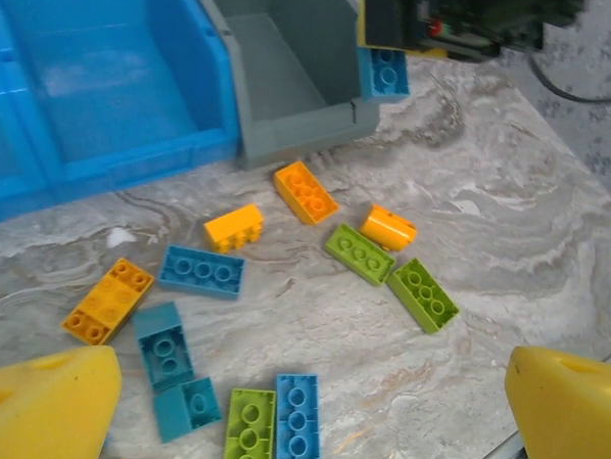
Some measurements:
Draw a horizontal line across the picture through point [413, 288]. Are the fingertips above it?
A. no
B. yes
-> A
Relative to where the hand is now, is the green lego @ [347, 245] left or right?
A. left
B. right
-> B
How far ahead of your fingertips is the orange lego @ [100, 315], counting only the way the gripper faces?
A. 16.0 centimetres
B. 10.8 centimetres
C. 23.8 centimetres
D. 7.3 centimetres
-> A
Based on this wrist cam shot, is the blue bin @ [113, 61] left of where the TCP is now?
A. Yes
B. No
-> A
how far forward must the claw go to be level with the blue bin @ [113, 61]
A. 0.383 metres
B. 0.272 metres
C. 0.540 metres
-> A
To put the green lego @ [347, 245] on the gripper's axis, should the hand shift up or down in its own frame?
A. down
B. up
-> A
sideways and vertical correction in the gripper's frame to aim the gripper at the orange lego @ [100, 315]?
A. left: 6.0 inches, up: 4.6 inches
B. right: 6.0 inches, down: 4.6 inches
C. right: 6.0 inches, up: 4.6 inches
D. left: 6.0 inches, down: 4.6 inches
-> D
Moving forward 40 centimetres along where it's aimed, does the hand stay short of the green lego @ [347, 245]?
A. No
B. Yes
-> A
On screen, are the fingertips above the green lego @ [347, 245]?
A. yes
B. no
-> B
